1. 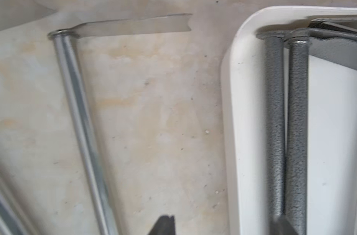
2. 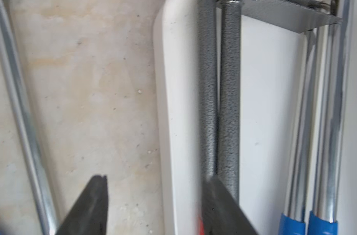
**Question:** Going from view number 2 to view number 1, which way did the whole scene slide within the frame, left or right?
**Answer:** right

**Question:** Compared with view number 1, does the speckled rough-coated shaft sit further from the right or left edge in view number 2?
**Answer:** right

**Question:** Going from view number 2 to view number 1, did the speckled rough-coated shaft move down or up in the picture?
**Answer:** down

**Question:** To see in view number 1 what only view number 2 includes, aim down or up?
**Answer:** down

